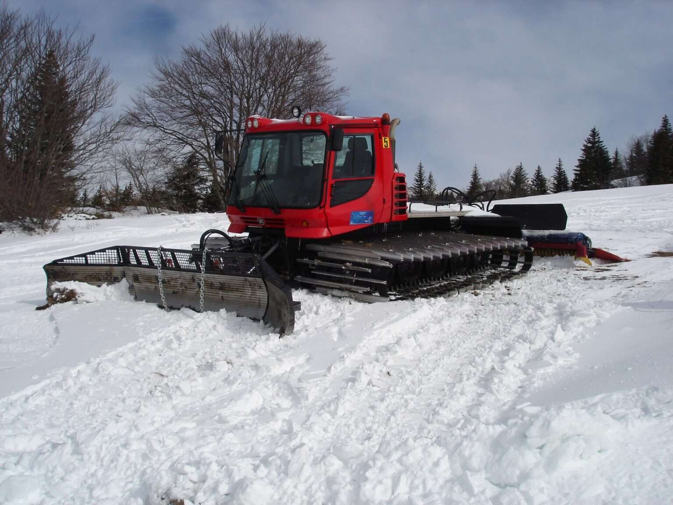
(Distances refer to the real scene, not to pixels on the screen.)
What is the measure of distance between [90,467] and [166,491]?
0.50 m

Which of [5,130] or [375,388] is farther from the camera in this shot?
[5,130]

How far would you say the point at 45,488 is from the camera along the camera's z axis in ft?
8.38

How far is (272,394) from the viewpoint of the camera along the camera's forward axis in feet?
11.9

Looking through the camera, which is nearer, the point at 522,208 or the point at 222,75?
the point at 522,208

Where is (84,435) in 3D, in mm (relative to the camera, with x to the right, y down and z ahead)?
(-1476, 1071, 2971)

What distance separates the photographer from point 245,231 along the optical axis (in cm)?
732

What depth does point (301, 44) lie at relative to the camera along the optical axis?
2431cm

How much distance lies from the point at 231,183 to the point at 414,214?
9.44 ft

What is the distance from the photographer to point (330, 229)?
21.4 feet

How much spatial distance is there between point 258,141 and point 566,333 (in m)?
4.55

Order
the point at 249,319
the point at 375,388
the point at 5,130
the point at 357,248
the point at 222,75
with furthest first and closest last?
the point at 222,75 → the point at 5,130 → the point at 357,248 → the point at 249,319 → the point at 375,388

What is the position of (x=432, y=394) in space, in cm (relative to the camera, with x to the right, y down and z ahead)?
(68, 100, 356)

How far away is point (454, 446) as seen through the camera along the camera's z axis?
8.85 feet

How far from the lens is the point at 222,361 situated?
13.6 ft

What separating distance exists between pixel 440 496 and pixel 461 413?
0.90m

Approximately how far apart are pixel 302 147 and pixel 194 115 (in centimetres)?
1826

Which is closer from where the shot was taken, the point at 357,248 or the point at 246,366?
the point at 246,366

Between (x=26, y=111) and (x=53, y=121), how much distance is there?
0.74 meters

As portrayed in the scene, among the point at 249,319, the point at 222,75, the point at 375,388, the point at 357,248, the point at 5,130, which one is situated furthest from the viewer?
the point at 222,75

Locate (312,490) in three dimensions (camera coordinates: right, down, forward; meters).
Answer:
(-0.12, 1.17, 2.49)

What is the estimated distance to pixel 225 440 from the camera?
9.78 feet

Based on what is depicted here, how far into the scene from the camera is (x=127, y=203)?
3022 centimetres
